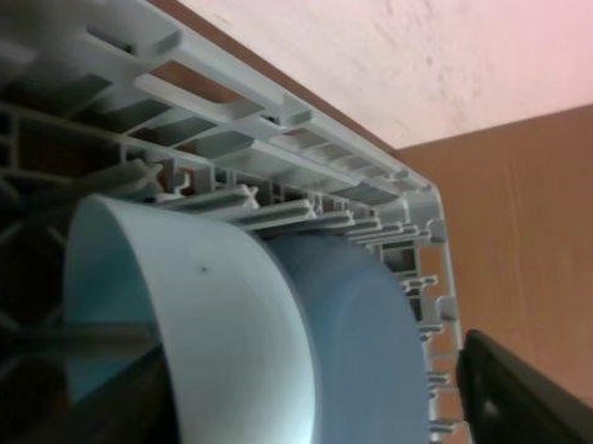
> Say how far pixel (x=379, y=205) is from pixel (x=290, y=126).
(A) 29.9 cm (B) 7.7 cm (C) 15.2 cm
(A)
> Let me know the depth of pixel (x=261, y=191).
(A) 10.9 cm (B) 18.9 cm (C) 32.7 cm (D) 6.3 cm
(C)
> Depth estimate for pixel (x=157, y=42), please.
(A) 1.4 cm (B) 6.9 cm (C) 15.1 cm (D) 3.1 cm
(C)
